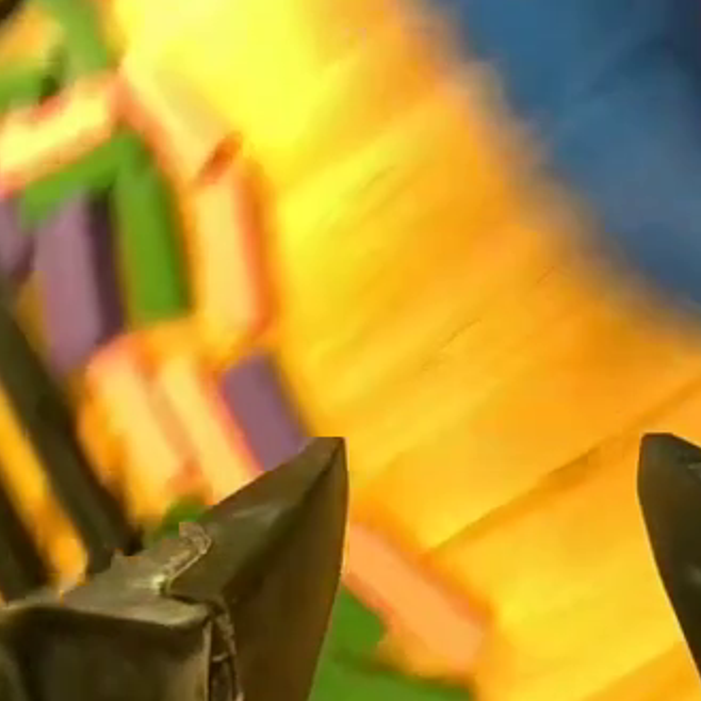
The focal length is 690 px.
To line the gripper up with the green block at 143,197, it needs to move 16 centimetres to the left.
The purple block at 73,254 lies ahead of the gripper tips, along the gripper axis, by 24 centimetres.
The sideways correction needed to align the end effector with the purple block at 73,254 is 19 centimetres to the left.
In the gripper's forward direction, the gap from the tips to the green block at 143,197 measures 25 centimetres.
